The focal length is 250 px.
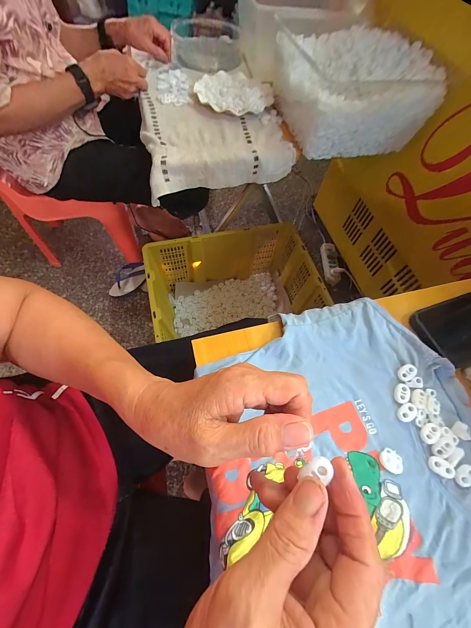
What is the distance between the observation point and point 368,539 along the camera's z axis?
127mm

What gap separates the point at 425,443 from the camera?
0.263 metres

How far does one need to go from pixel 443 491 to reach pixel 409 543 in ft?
0.199

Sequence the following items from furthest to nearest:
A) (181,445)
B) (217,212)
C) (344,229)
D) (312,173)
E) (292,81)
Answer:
(312,173), (217,212), (344,229), (292,81), (181,445)

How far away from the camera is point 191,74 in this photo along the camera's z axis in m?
0.670

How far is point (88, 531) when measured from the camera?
0.258 metres

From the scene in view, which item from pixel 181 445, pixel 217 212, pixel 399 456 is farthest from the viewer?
pixel 217 212

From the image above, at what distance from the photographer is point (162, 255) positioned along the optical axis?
761mm

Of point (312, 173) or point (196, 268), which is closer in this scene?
point (196, 268)

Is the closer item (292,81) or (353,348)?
(353,348)

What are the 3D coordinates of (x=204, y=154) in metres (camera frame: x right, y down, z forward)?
(-0.066, -0.336, 0.525)

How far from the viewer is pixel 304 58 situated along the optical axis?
50.3cm

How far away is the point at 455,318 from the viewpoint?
51.7cm

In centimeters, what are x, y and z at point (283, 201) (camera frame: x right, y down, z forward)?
(22.8, -53.3, 118.4)

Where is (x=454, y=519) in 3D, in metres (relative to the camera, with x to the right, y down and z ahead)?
(0.207, 0.194, 0.236)

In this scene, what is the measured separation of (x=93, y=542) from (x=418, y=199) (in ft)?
2.783

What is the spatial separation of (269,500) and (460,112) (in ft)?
2.411

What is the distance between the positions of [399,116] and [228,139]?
346 millimetres

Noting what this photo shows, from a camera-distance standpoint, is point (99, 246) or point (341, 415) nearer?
point (341, 415)

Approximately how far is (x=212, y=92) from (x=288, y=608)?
2.768 ft

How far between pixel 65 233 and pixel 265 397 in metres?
1.194

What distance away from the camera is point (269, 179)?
0.583m

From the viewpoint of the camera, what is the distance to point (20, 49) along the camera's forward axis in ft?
1.618
